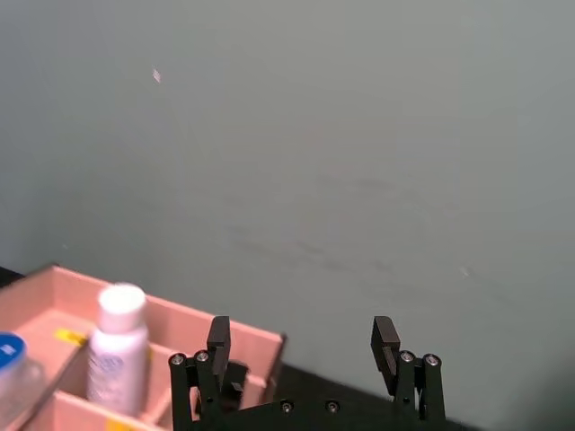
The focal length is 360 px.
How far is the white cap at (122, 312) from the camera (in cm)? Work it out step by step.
Real size ~ 4.0 cm
Opposite edges: (122, 283), (122, 332)
Apparent size = 332 - 283 = 49 px
Distance = focal length * real size / apparent size = 360 * 4.0 / 49 = 29.4 cm
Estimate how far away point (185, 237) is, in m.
0.52
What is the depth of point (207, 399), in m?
0.12
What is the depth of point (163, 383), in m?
0.33
